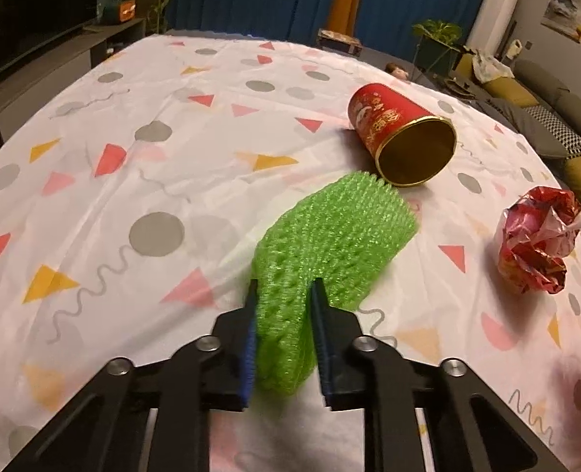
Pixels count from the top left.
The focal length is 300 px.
Question: Need the farther of the spot at (50, 333) and the spot at (533, 162) from the camera.
a) the spot at (533, 162)
b) the spot at (50, 333)
Answer: a

Question: What is the direct line distance between the spot at (84, 177) and the spot at (94, 87)?
a) 0.038 meters
b) 0.019 meters
c) 0.161 meters
d) 0.078 meters
Answer: c

Question: Compute the depth of the spot at (380, 132) in camera coordinates.
a) 0.382 meters
b) 0.203 meters
c) 0.108 meters
d) 0.720 meters
Answer: b

Question: Give the depth of the spot at (94, 87) relative to the camera.
a) 0.240 meters
b) 0.134 meters
Answer: a

Question: Need the farther of the spot at (497, 368) and the spot at (84, 177) from the camera.
a) the spot at (84, 177)
b) the spot at (497, 368)
Answer: a

Question: distance from camera to the spot at (503, 145)?
a) 0.383 meters
b) 0.706 meters
c) 1.300 meters
Answer: a

